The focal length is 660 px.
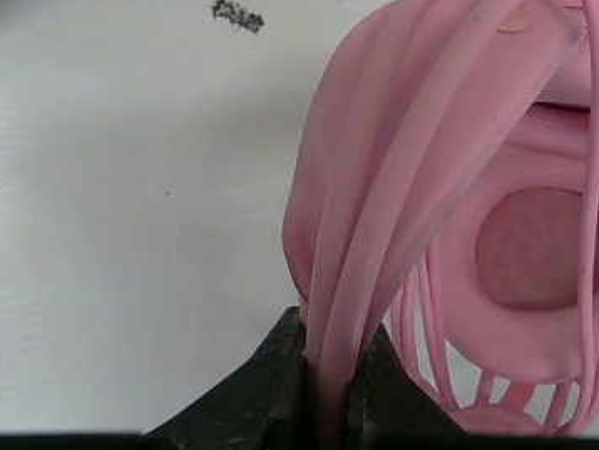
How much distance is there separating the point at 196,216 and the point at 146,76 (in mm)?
77

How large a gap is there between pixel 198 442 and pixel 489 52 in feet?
0.273

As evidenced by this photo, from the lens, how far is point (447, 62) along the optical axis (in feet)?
0.372

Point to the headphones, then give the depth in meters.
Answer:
[547,235], 0.193 meters

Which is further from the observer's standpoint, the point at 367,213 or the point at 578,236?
the point at 578,236

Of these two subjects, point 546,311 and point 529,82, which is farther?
point 546,311

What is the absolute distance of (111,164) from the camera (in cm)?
34.9

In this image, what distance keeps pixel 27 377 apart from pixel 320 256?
10.94 inches

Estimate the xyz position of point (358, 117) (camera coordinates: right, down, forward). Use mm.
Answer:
(11, -19, 116)

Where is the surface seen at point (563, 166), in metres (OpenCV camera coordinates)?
(0.074, -0.016, 0.179)

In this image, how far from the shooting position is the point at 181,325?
1.208 feet

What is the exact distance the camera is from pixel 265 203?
0.380 metres

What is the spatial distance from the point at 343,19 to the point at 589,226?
24.8cm

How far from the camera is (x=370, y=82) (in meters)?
0.118

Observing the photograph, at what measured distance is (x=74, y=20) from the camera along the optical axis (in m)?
0.338

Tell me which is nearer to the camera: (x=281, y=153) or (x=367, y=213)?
(x=367, y=213)

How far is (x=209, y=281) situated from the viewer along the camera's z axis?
0.372 metres

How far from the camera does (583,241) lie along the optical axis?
0.603 ft
